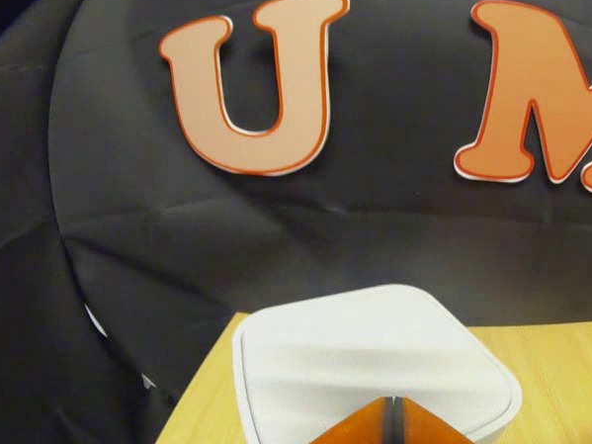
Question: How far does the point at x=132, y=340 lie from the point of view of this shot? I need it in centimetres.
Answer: It's about 70.4 cm away.

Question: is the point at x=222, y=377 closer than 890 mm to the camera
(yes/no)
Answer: Yes

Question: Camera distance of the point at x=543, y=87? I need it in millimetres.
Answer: 287 mm or so.

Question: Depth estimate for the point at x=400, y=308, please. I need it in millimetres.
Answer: Roughly 298 mm from the viewpoint.

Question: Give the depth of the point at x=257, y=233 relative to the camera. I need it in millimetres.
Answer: Roughly 574 mm from the viewpoint.

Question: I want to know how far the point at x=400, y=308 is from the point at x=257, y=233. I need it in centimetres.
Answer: Around 33.6 cm.

